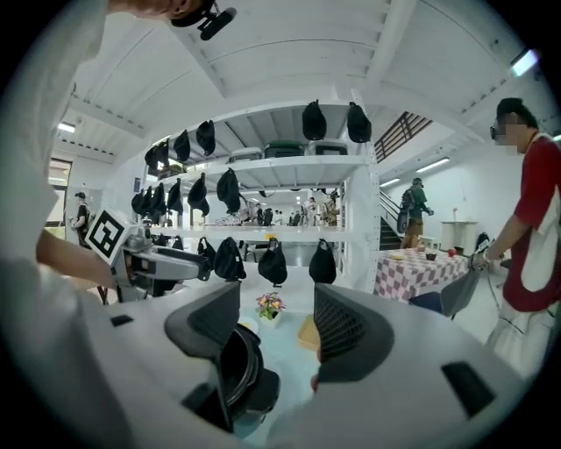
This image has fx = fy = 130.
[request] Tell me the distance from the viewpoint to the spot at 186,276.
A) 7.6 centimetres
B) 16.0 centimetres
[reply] B
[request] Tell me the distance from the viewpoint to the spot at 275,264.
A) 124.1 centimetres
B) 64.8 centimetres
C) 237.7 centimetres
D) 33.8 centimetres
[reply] B
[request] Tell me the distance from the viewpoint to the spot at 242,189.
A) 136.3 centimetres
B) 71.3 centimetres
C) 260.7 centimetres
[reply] A
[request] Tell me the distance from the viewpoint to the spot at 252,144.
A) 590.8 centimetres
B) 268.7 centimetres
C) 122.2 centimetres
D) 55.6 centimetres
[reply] C
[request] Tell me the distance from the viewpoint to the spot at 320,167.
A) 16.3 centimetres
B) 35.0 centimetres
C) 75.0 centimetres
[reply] C
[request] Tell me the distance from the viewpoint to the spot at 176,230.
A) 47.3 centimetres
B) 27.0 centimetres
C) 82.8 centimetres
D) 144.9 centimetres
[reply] C
